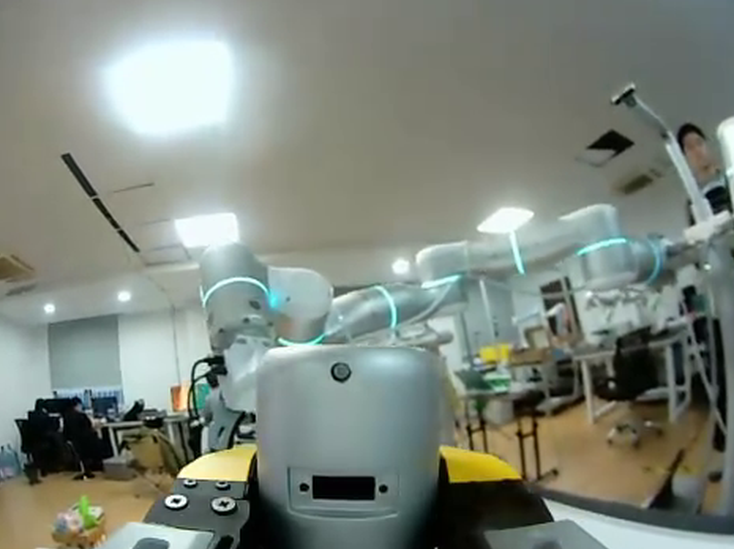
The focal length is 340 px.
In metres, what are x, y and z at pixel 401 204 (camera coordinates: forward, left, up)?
(3.419, -0.361, 0.733)

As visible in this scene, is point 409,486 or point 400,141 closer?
point 409,486

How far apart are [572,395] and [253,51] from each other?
485.6 cm

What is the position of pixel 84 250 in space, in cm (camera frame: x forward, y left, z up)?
(254.0, 290.0, 34.3)

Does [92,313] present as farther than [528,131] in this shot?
Yes

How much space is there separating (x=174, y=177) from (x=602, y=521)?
280.9 centimetres

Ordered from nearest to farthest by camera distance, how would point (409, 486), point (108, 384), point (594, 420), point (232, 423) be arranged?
point (409, 486)
point (232, 423)
point (594, 420)
point (108, 384)

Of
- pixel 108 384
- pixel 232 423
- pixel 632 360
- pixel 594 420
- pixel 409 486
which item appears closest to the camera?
pixel 409 486

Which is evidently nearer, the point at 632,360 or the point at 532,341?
the point at 632,360

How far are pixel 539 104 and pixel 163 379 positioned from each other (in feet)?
18.048

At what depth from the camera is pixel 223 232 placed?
10.339 ft

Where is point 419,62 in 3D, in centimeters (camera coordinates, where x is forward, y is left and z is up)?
(166.8, -31.2, 125.8)

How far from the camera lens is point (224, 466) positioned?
0.076 m

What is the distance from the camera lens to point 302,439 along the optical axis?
0.227ft

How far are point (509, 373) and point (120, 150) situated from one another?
16.168 ft

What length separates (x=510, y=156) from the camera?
2.765 m

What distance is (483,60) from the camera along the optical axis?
1.660m

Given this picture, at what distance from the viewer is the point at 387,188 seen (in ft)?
10.114

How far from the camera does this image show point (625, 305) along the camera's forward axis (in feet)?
9.727

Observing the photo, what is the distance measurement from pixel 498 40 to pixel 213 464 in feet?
7.115

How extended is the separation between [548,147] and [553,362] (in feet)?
9.288

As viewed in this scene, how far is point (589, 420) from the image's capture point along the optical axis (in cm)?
271.3

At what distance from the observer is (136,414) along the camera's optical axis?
140.16 inches
